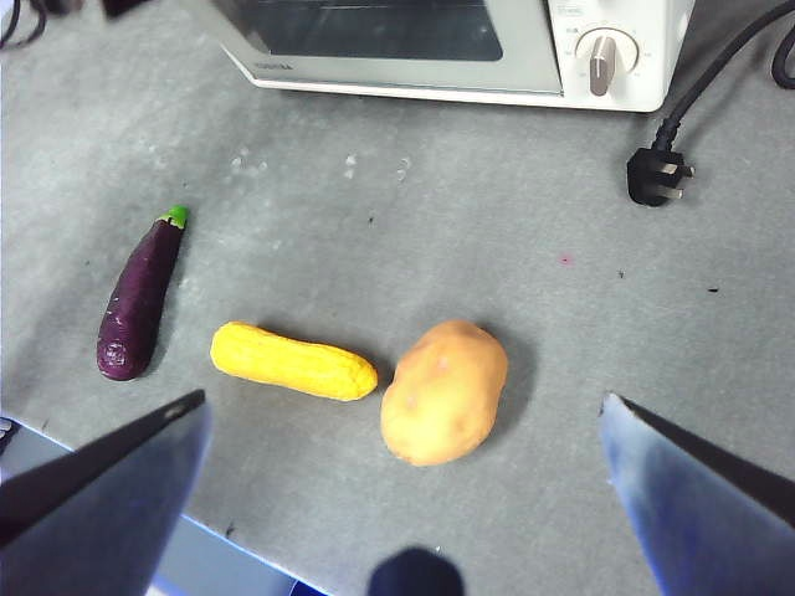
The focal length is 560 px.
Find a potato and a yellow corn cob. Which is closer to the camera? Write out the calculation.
Potato: at (440, 402), depth ≈ 30.9 cm
Yellow corn cob: at (250, 353), depth ≈ 39.2 cm
Depths: 30.9 < 39.2
Closer: potato
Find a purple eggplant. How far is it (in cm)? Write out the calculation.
Pixel: (131, 322)
Endpoints: (117, 379), (156, 220)
Size in the image = √((156 − 117)² + (379 − 220)²) = 164 px
Real size ≈ 14.4 cm
Distance = focal length × real size / size in the image = 560 × 14.4 / 164 = 49.2 cm
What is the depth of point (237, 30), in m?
0.464
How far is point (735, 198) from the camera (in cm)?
35.6
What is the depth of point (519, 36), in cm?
35.5
